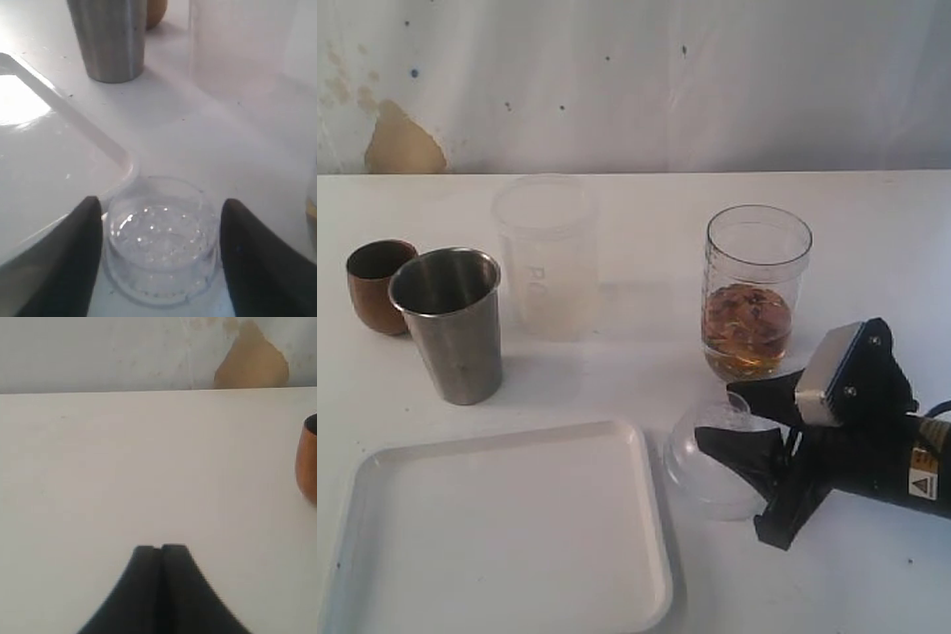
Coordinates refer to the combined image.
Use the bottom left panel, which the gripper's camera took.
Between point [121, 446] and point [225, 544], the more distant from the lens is point [121, 446].
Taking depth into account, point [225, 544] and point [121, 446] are 8.6 inches apart.
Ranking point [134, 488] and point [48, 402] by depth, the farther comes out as point [48, 402].
